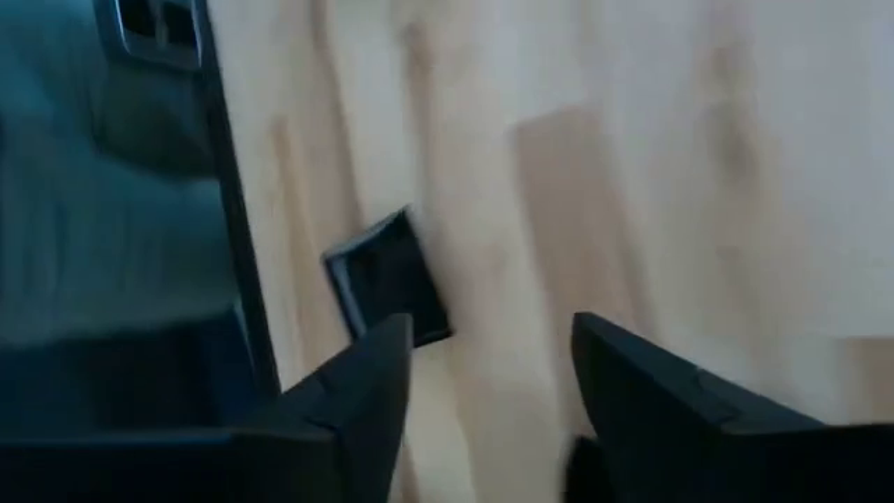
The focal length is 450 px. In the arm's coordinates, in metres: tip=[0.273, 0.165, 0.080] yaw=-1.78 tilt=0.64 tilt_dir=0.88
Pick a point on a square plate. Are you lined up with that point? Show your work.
Square plate: at (393, 281)
Where the gripper would land if lowered straight down: (603, 283)
Gap right in the image ≈ -0.099 m
Gap up in the image ≈ -0.006 m
Image right, in the arm's axes = (cos(yaw), sin(yaw)) = (cos(-1.78), sin(-1.78)) = (-0.208, -0.978)
Image up, in the arm's axes = (-sin(yaw), cos(yaw)) = (0.978, -0.208)
Move = gap right × image right + gap up × image up = -0.099 × (-0.208, -0.978) + (-0.006) × (0.978, -0.208) = (0.015, 0.098) m
Target = tip + move = (0.273, 0.165) + (0.015, 0.098) = (0.288, 0.263) m
Distance to move = √(0.015² + 0.098²) = 0.099 m
Lined up (within 0.02 m)? 0.099 ≥ 0.02, so no
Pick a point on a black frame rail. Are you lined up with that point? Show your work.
Black frame rail: at (231, 210)
Where the gripper would land if lowered straight down: (603, 283)
Gap right in the image ≈ -0.236 m
Gap up in the image ≈ 0.030 m
Image right, in the arm's axes = (cos(yaw), sin(yaw)) = (cos(-1.78), sin(-1.78)) = (-0.208, -0.978)
Image up, in the arm's axes = (-sin(yaw), cos(yaw)) = (0.978, -0.208)
Move = gap right × image right + gap up × image up = -0.236 × (-0.208, -0.978) + 0.030 × (0.978, -0.208) = (0.078, 0.225) m
Target = tip + move = (0.273, 0.165) + (0.078, 0.225) = (0.351, 0.390) m
Distance to move = √(0.078² + 0.225²) = 0.238 m
Lined up (within 0.02 m)? 0.238 ≥ 0.02, so no
